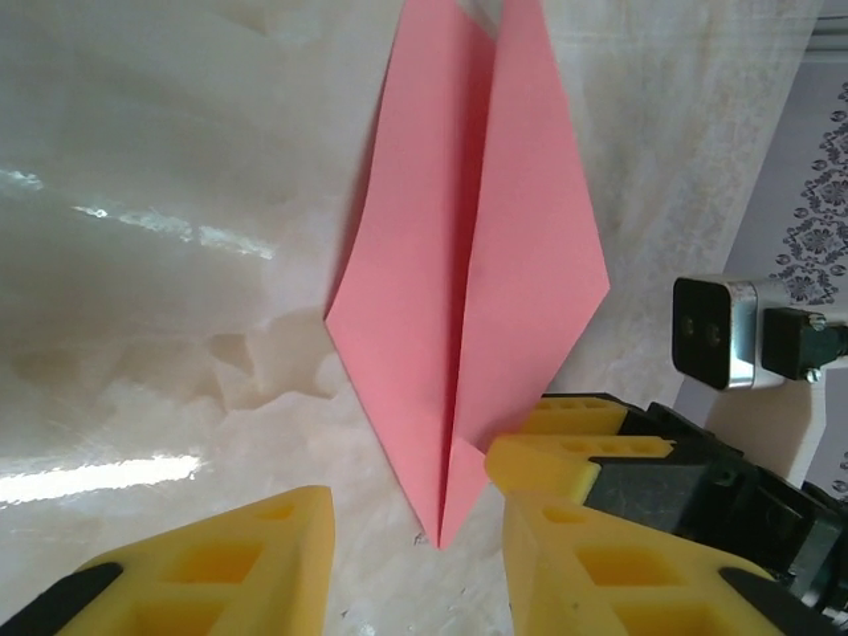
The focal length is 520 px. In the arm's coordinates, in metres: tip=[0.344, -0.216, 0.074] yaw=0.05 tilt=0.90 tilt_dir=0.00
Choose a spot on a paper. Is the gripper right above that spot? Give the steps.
Paper: at (472, 288)
Spot straight below the gripper: (228, 390)
Gap right in the image ≈ 0.088 m
Gap up in the image ≈ 0.001 m
Image right, in the arm's axes = (cos(yaw), sin(yaw)) = (cos(0.05), sin(0.05)) = (0.999, 0.050)
Image up, in the arm's axes = (-sin(yaw), cos(yaw)) = (-0.050, 0.999)
Move = gap right * image right + gap up * image up = 0.088 * (0.999, 0.050) + 0.001 * (-0.050, 0.999) = (0.088, 0.005) m
Goal = tip + move = (0.344, -0.216) + (0.088, 0.005) = (0.432, -0.211) m
Length of the move = sqrt(0.088^2 + 0.005^2) = 0.088 m
Lined up (within 0.02 m)? 0.088 >= 0.02, so no
